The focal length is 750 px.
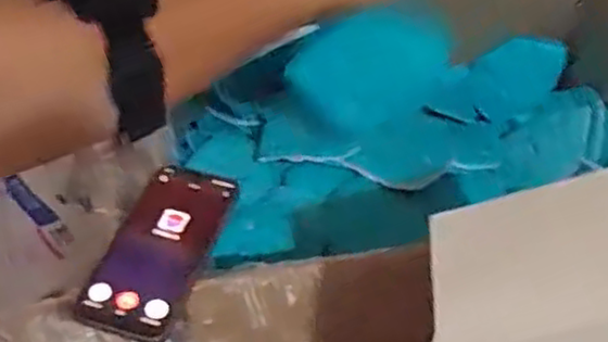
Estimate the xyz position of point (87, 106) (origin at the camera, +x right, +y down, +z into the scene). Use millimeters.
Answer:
(-90, -27, 309)

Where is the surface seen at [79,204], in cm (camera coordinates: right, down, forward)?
(-21.8, 3.3, 72.2)

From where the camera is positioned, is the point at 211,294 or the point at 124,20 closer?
the point at 124,20

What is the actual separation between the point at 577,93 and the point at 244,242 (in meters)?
0.552

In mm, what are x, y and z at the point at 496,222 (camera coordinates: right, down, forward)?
(95, 25, 375)

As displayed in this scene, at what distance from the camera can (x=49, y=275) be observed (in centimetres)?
69.4

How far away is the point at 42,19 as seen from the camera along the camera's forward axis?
287mm

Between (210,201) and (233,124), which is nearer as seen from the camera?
(210,201)

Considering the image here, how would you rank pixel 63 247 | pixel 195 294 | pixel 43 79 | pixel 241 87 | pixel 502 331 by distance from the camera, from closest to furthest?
pixel 43 79 < pixel 502 331 < pixel 195 294 < pixel 63 247 < pixel 241 87

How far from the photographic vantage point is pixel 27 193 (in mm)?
679

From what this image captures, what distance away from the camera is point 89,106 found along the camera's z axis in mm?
310

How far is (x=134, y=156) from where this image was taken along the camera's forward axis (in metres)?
0.620

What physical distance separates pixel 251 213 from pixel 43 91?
1.437 feet

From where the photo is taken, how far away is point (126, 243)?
57.0 centimetres

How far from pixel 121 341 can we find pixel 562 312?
31.7 centimetres

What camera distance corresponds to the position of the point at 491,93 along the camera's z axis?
1.038m

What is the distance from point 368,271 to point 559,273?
22.0 cm

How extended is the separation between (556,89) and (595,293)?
0.698 metres

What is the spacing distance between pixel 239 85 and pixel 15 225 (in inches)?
11.73

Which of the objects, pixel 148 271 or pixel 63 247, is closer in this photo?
pixel 148 271

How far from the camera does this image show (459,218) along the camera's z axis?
1.225 feet

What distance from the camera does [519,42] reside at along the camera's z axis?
1005 mm

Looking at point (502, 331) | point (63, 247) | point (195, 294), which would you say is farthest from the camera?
point (63, 247)
